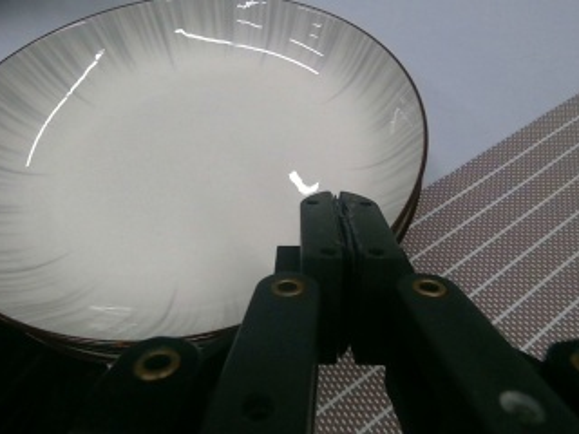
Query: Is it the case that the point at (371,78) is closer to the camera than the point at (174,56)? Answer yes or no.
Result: yes
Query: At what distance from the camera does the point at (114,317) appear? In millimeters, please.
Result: roughly 140 mm
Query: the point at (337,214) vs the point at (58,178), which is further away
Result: the point at (58,178)
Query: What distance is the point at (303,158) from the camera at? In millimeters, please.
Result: roughly 192 mm
